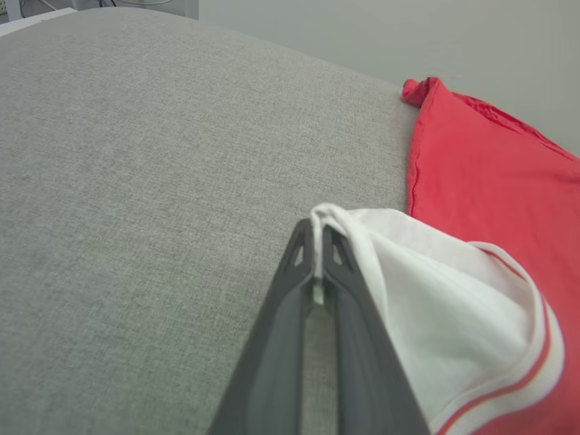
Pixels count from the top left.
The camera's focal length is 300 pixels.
In camera coordinates, point (x=79, y=31) has a depth of 28.0 cm.
The camera's distance to point (x=156, y=255) comes out to 14.8 cm.
Of point (x=229, y=156) and point (x=163, y=318), the one sitting further away is point (x=229, y=156).
Comparing how far point (x=491, y=176) and point (x=198, y=243) are from the camera, the farther is point (x=491, y=176).
The z-distance from the camera to point (x=167, y=288) is 14.1 cm.
Point (x=163, y=318) and point (x=167, y=288) are 1.4 cm apart.
Point (x=156, y=255) lies at a distance from point (x=79, y=31) of about 27.7 cm.
